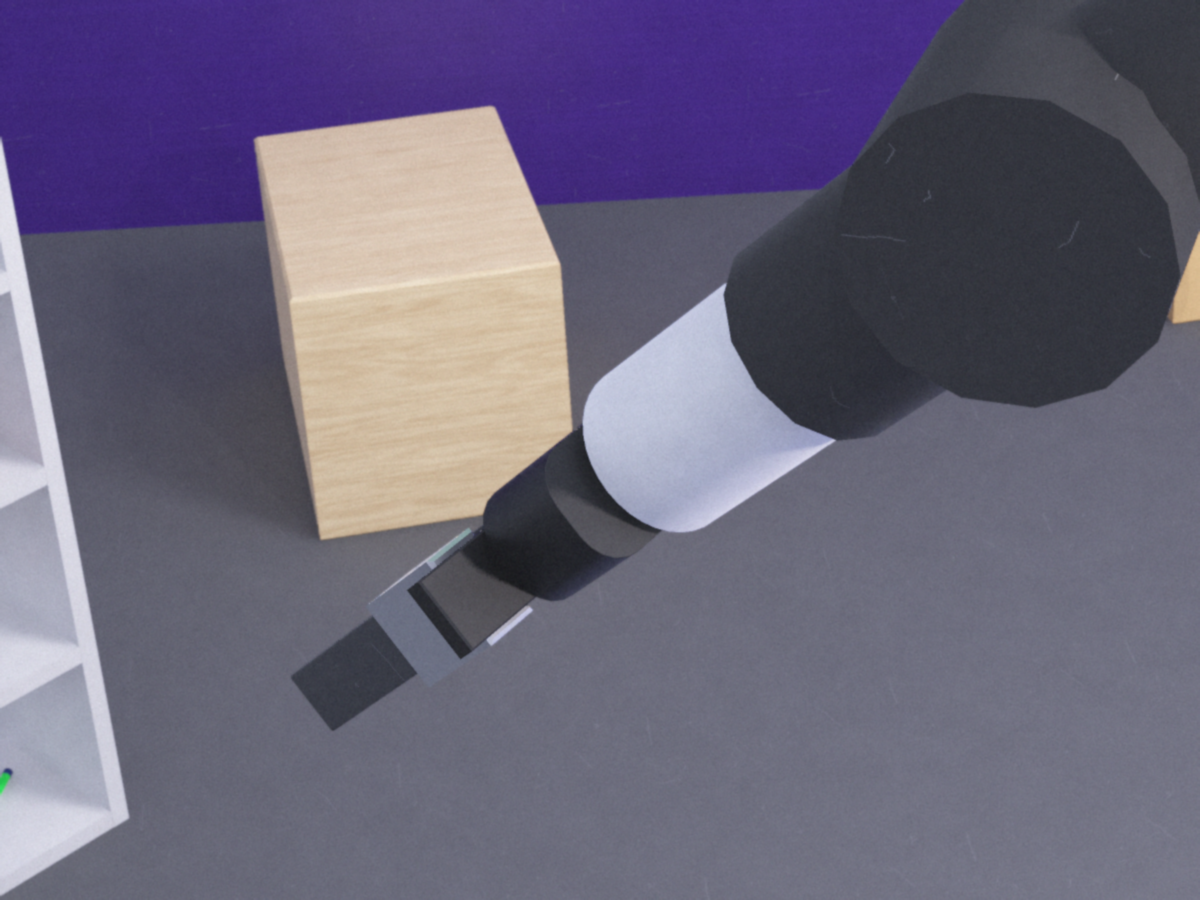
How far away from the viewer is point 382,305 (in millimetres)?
2830

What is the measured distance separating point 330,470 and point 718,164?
941 mm

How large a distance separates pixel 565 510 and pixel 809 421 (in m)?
0.067

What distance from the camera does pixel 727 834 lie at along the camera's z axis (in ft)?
8.179

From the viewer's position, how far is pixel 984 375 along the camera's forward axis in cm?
49.1

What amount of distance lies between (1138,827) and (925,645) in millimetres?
345

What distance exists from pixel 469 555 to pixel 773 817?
76.86 inches

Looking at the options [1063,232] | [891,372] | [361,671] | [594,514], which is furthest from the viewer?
[361,671]

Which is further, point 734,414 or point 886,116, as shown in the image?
point 734,414

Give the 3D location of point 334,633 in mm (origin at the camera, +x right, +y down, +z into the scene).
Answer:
(-279, 193, 2810)

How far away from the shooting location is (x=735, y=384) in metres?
0.548

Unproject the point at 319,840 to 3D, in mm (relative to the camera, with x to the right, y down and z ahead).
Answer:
(-264, 368, 2519)

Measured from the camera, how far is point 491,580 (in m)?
0.595

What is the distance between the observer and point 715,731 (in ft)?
8.624

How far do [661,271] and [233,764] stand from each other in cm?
109.6

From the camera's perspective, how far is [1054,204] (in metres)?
0.469

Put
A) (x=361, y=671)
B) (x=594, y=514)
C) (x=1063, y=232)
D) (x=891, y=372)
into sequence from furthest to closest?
(x=361, y=671) > (x=594, y=514) > (x=891, y=372) > (x=1063, y=232)

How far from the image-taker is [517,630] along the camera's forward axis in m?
2.796

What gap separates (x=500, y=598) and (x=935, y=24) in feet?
9.950

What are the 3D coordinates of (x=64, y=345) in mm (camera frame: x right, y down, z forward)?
(-680, -133, 3392)

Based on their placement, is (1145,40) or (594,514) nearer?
(1145,40)

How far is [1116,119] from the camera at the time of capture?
0.463 meters
